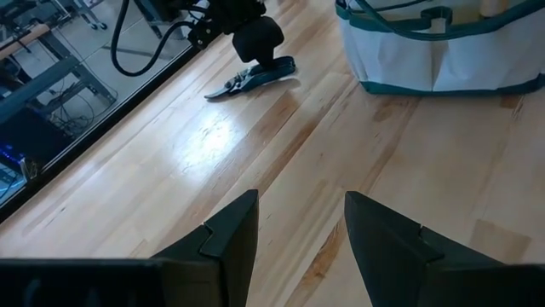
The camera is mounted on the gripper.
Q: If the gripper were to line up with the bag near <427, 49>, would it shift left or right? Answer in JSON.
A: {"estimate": "right"}
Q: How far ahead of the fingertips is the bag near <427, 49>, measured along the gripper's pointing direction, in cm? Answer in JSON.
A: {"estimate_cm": 17.0}
